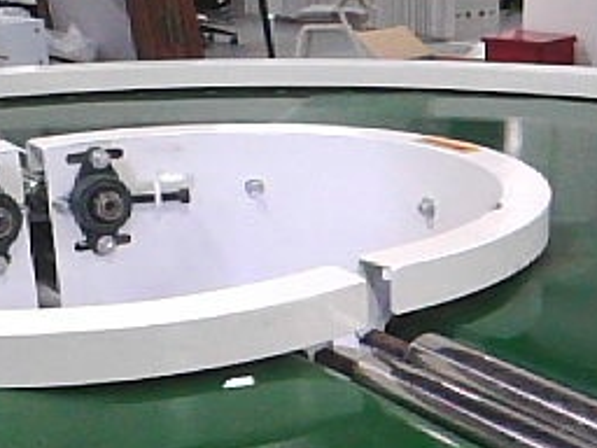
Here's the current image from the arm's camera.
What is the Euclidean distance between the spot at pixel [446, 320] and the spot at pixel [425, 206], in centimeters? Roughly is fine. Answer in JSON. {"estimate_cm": 35}
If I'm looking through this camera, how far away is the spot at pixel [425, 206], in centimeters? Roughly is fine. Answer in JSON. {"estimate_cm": 109}
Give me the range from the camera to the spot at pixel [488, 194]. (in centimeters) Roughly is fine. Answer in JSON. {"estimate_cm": 97}
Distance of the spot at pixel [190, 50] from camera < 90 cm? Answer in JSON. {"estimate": false}
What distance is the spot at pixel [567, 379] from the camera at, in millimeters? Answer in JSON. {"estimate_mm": 647}
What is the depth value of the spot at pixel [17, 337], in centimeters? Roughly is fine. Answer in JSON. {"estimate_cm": 63}
